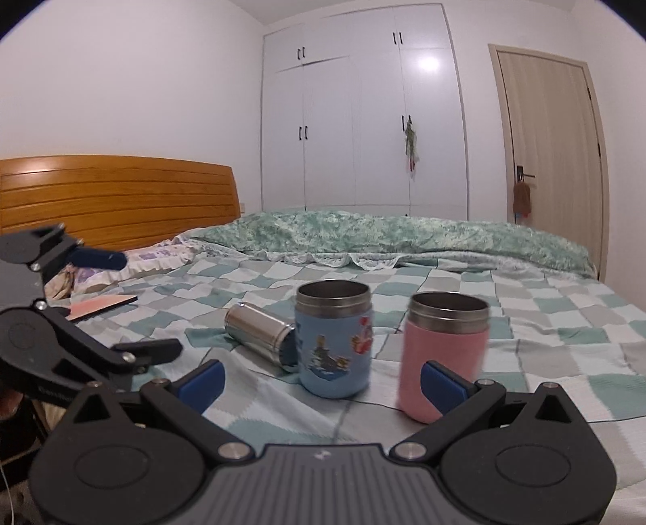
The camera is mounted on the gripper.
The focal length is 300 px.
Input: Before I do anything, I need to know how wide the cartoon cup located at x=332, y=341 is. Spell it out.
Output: Eighty-one millimetres
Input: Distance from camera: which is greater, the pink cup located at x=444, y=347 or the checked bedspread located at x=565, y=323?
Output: The checked bedspread
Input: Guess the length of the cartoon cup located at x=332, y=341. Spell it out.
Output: One hundred thirty-six millimetres
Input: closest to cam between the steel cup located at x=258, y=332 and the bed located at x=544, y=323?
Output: The steel cup
